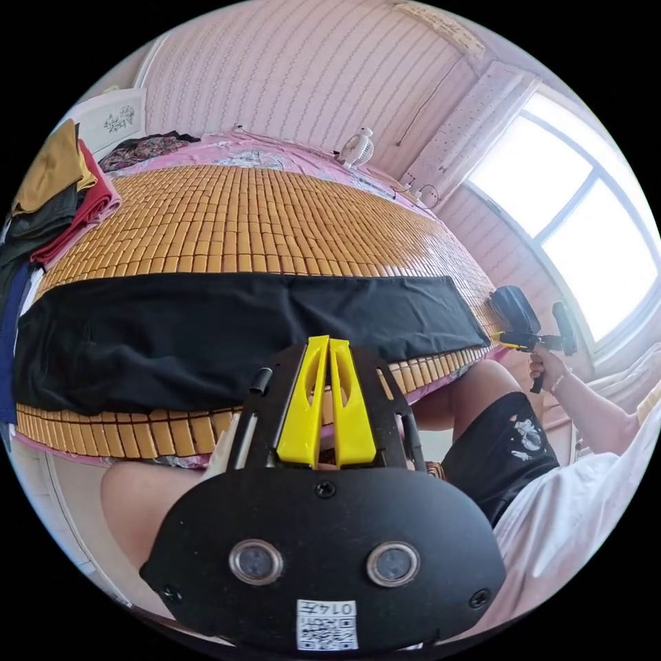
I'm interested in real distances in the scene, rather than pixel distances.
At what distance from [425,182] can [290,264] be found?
1.985 m

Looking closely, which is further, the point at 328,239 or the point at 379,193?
the point at 379,193

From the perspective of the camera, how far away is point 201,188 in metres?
0.337

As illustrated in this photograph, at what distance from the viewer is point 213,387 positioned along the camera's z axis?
0.569 ft

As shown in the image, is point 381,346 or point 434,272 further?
point 434,272

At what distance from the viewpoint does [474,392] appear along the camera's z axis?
13.85 inches

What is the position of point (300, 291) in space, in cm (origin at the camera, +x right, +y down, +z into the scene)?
(-5.1, -6.7, 28.4)

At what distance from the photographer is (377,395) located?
8.2 cm

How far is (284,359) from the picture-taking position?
3.89 inches

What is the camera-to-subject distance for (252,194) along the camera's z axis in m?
0.393

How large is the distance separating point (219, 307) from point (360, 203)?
63.7 cm

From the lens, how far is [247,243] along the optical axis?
297 millimetres

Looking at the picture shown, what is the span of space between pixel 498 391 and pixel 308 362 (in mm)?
413

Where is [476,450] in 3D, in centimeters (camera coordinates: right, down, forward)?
(23.5, 19.0, 23.8)

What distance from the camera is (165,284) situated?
0.193 meters

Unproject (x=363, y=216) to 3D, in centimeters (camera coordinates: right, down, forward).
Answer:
(9.0, -38.0, 54.4)

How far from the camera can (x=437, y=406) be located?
0.472 metres

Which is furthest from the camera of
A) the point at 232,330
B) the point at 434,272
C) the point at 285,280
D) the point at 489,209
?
the point at 489,209

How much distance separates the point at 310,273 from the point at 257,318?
131mm

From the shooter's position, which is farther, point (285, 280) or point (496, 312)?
point (496, 312)

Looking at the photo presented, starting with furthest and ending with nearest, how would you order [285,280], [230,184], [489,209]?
[489,209] > [230,184] > [285,280]

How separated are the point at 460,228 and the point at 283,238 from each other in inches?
67.08

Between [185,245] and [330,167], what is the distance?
0.944m
